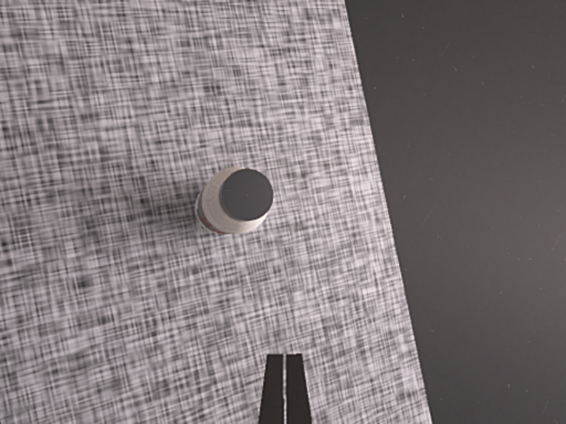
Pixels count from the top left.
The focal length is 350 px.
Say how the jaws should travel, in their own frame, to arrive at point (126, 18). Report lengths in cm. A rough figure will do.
Left 13 centimetres; up 11 centimetres; forward 25 centimetres

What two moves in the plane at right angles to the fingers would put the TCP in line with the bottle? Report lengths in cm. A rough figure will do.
Left 3 centimetres; up 2 centimetres

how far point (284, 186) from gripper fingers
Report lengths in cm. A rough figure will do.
About 22 centimetres

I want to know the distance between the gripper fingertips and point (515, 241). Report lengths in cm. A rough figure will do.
About 40 centimetres

